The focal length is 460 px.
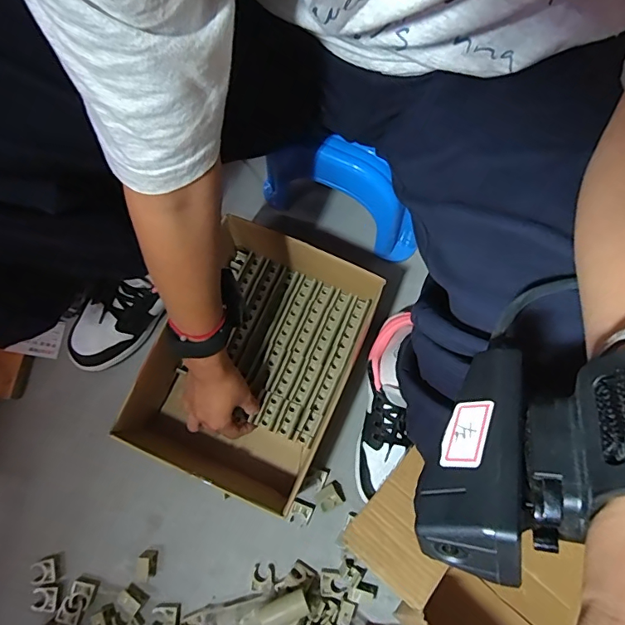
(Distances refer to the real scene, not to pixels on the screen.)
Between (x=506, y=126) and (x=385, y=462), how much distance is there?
41.9cm

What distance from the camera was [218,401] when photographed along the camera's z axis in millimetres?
527

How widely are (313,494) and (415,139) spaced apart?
452 mm

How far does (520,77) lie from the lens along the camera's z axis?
31.6 cm

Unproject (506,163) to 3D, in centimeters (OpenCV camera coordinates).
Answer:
(12.0, -9.2, 28.8)

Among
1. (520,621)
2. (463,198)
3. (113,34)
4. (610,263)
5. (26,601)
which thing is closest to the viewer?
(610,263)

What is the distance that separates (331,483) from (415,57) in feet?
1.64

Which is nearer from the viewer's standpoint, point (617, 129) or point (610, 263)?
point (610, 263)

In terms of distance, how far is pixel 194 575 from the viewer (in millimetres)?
597

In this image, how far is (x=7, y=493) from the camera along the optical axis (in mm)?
613

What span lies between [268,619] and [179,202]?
475mm

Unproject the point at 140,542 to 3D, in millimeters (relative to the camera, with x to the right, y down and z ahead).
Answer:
(-224, 299, 604)

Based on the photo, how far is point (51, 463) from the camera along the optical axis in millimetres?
622

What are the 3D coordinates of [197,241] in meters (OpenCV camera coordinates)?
(-0.089, -0.055, 0.360)

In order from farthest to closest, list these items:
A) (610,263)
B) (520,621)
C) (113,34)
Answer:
(520,621)
(113,34)
(610,263)

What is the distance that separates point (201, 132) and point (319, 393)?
0.42 meters

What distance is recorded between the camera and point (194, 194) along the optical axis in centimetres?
32.8

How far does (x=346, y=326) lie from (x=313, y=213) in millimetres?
193

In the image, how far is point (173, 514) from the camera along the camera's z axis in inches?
24.07

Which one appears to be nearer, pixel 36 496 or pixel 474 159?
pixel 474 159

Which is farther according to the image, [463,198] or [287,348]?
[287,348]

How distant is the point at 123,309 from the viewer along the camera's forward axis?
0.60 m

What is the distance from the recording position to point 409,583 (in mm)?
443
